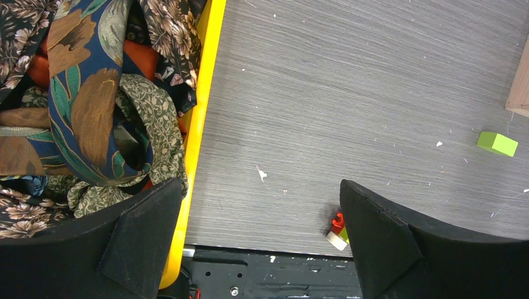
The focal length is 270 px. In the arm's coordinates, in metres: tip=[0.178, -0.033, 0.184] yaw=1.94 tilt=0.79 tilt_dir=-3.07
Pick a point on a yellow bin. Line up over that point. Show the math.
Yellow bin: pixel (210, 23)
Going straight down, the gripper lands at: (220, 148)
Offset right in the image ~ -0.015 m
Offset up in the image ~ 0.118 m
Image right, in the arm's axes = (cos(yaw), sin(yaw)) = (cos(1.94), sin(1.94)) = (-0.361, 0.933)
Image up, in the arm's axes = (-sin(yaw), cos(yaw)) = (-0.933, -0.361)
Move = offset right * image right + offset up * image up = -0.015 * (-0.361, 0.933) + 0.118 * (-0.933, -0.361) = (-0.105, -0.057) m
New position = tip + move = (0.178, -0.033) + (-0.105, -0.057) = (0.073, -0.090) m
Distance to move = sqrt((-0.105)**2 + (-0.057)**2) = 0.119 m
Lined up before moving (within 0.02 m)? 0.119 >= 0.02, so no
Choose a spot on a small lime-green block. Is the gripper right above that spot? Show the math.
Small lime-green block: pixel (493, 141)
Going straight down, the gripper lands at: (220, 148)
Offset right in the image ~ 0.405 m
Offset up in the image ~ 0.000 m
Image right, in the arm's axes = (cos(yaw), sin(yaw)) = (cos(1.94), sin(1.94)) = (-0.361, 0.933)
Image up, in the arm's axes = (-sin(yaw), cos(yaw)) = (-0.933, -0.361)
Move = offset right * image right + offset up * image up = 0.405 * (-0.361, 0.933) + 0.000 * (-0.933, -0.361) = (-0.146, 0.378) m
New position = tip + move = (0.178, -0.033) + (-0.146, 0.378) = (0.032, 0.345) m
Distance to move = sqrt((-0.146)**2 + 0.378**2) = 0.405 m
Lined up (within 0.02 m)? 0.405 >= 0.02, so no
